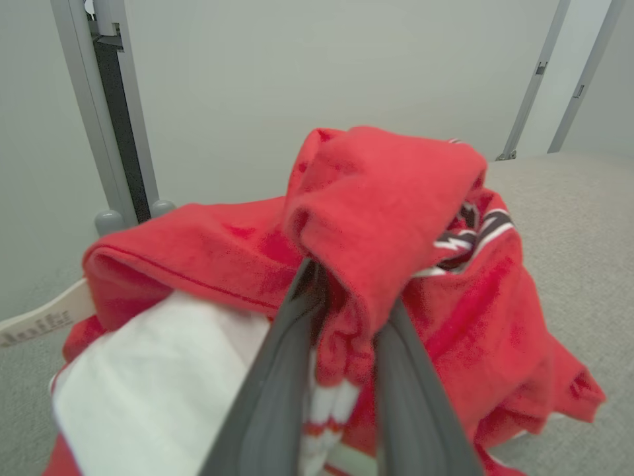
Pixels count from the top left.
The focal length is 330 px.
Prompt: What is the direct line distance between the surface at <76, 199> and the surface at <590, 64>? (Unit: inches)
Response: Best guess: 41.6 inches.

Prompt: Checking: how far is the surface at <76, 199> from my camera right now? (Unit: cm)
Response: I'd estimate 50.0 centimetres.

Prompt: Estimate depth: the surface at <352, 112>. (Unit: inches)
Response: 26.4 inches from the camera.

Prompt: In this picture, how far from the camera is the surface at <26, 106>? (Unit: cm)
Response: Approximately 41.4 centimetres.

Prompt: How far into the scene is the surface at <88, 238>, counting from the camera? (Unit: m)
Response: Roughly 0.537 metres.

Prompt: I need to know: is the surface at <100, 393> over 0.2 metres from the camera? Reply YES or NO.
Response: NO

